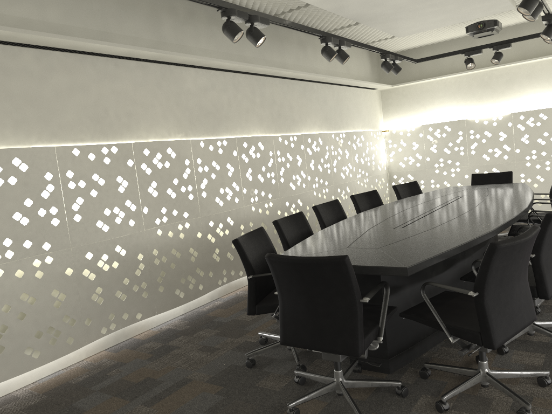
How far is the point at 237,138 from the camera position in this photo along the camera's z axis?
4.46m

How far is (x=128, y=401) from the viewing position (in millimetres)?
2512

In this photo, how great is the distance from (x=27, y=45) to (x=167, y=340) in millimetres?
2103

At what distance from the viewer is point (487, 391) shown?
2.22 m

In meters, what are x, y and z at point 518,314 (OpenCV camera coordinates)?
(1.05, 0.46, 2.07)

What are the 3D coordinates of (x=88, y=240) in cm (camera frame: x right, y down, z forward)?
(-124, 22, 316)

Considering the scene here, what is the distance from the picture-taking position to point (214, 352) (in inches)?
120

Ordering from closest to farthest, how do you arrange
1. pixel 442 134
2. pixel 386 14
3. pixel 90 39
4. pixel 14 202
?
1. pixel 14 202
2. pixel 90 39
3. pixel 386 14
4. pixel 442 134

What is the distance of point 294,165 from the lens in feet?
17.2

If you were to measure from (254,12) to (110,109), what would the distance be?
4.11 ft

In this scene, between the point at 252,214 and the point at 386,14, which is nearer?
the point at 386,14

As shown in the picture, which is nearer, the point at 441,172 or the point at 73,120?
the point at 73,120

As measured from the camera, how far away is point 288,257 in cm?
208

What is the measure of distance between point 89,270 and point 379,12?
9.01ft

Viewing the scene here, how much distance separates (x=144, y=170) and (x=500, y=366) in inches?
104

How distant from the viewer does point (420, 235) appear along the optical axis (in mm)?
2696

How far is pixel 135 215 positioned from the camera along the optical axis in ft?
11.4

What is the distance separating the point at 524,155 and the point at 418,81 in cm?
176

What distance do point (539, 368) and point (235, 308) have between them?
7.40 feet

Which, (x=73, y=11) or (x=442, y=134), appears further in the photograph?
(x=442, y=134)

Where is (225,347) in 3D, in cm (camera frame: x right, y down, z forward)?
(-33, 91, 309)

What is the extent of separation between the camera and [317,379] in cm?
237

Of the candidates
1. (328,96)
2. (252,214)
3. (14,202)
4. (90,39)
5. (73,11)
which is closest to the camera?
(14,202)
